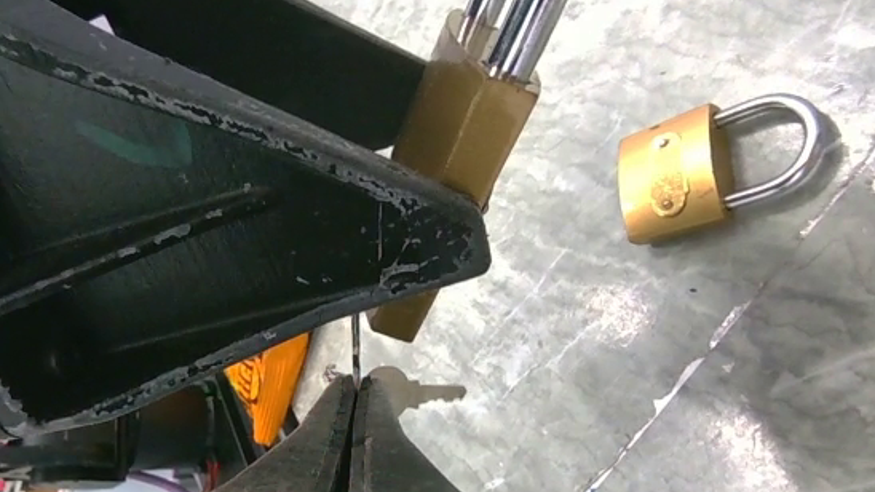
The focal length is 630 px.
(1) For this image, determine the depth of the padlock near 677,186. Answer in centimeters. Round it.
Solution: 19
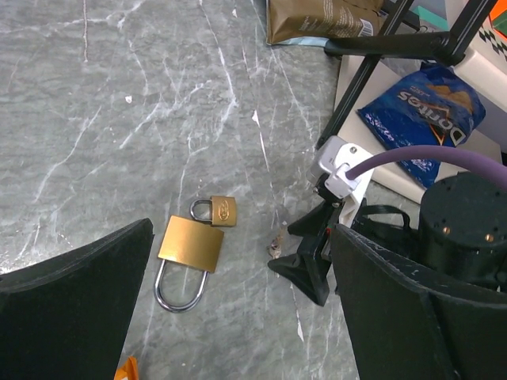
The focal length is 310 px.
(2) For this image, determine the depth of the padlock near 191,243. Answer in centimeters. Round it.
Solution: 35
